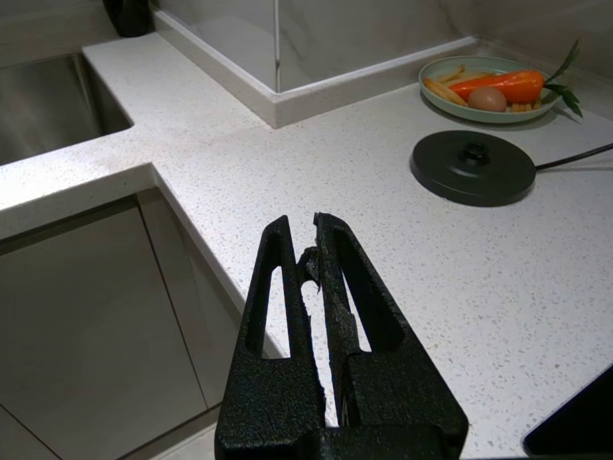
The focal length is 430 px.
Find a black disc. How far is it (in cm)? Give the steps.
Pixel: (476, 170)
Opposite edges: (412, 156), (533, 180)
Span in pixels = sqrt((533 - 412)^2 + (180 - 156)^2) = 123 px
True span ≈ 13.9 cm
Distance from the camera = focal length * true span / span in pixels = 430 * 13.9 / 123 = 48.6 cm
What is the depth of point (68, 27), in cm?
90.9
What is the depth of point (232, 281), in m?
0.414
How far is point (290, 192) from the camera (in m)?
0.511
